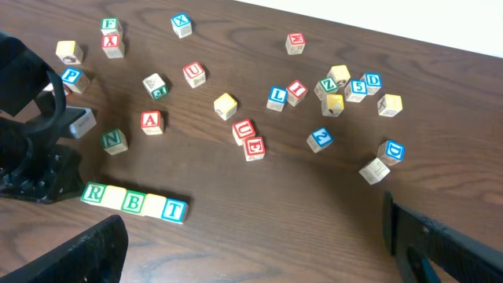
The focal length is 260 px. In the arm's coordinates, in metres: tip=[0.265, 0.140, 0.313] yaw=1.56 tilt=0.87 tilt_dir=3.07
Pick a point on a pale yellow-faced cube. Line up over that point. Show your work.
Pale yellow-faced cube: at (225, 104)
Spot straight below the gripper: (234, 253)
Offset right in the image: about -0.025 m
Offset up in the image: about 0.236 m
Image right, in the arm's axes = (cos(yaw), sin(yaw)) = (cos(1.56), sin(1.56)) = (0.011, 1.000)
Image up, in the arm's axes = (-sin(yaw), cos(yaw)) = (-1.000, 0.011)
Move = offset right * image right + offset up * image up = -0.025 * (0.011, 1.000) + 0.236 * (-1.000, 0.011) = (-0.236, -0.022) m
Target = tip + move = (0.265, 0.140) + (-0.236, -0.022) = (0.029, 0.118) m
Length of the move = sqrt((-0.236)^2 + (-0.022)^2) = 0.237 m
Lined up before the move (within 0.02 m)? 0.237 >= 0.02, so no
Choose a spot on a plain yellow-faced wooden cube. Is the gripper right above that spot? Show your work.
Plain yellow-faced wooden cube: at (154, 203)
Spot straight below the gripper: (234, 253)
Offset right in the image: about -0.121 m
Offset up in the image: about 0.065 m
Image right, in the arm's axes = (cos(yaw), sin(yaw)) = (cos(1.56), sin(1.56)) = (0.011, 1.000)
Image up, in the arm's axes = (-sin(yaw), cos(yaw)) = (-1.000, 0.011)
Move = offset right * image right + offset up * image up = -0.121 * (0.011, 1.000) + 0.065 * (-1.000, 0.011) = (-0.066, -0.120) m
Target = tip + move = (0.265, 0.140) + (-0.066, -0.120) = (0.199, 0.020) m
Length of the move = sqrt((-0.066)^2 + (-0.120)^2) = 0.137 m
Lined up (within 0.02 m)? 0.137 >= 0.02, so no
